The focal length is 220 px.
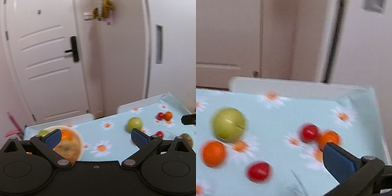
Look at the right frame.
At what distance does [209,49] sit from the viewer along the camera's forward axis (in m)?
1.334

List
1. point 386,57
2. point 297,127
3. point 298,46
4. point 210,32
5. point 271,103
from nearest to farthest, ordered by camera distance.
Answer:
point 297,127, point 271,103, point 386,57, point 298,46, point 210,32

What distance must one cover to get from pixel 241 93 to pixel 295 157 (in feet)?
0.565

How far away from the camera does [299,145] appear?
365mm

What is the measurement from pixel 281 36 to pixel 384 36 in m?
0.929

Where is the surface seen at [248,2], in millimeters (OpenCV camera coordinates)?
(-235, -532, 1144)

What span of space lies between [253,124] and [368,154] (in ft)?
0.679

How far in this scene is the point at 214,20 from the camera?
3.941 ft

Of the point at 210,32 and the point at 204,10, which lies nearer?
the point at 204,10

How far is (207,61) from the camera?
1396mm

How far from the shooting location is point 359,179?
0.254 feet

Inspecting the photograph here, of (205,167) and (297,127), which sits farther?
(297,127)

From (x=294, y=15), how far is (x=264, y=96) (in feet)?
2.953

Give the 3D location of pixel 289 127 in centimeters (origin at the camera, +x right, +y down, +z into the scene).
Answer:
(-0.7, 5.2, 38.9)

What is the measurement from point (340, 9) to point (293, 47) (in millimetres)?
955

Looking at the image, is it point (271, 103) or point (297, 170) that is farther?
point (271, 103)

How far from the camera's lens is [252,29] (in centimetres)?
125.8

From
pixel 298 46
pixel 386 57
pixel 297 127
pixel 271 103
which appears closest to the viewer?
pixel 297 127

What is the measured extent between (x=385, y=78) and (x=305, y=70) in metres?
0.285

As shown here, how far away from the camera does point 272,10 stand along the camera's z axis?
3.878 feet

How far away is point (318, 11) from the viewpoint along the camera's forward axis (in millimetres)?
509

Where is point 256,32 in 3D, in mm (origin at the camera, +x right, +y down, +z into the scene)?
(-216, -389, 1271)

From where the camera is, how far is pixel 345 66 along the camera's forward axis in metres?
0.491
